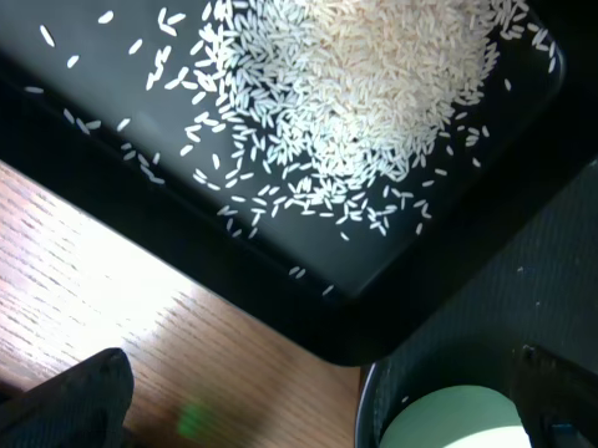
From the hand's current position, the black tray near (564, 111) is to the right.
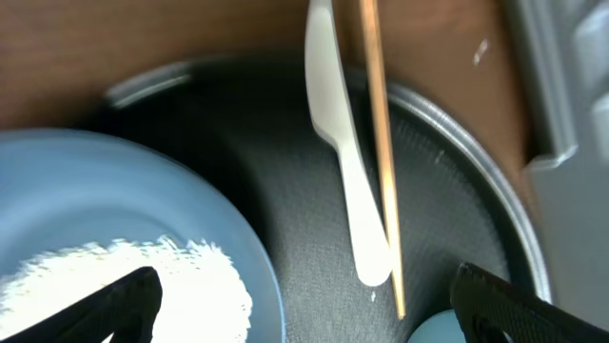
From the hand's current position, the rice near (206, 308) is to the left.
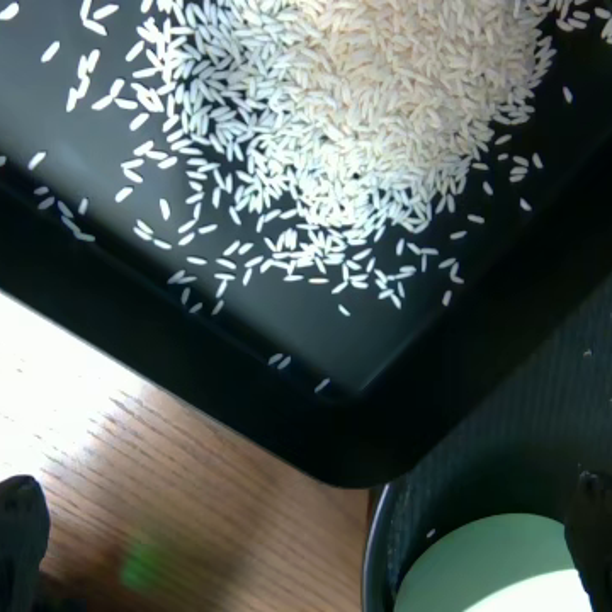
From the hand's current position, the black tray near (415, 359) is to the right.
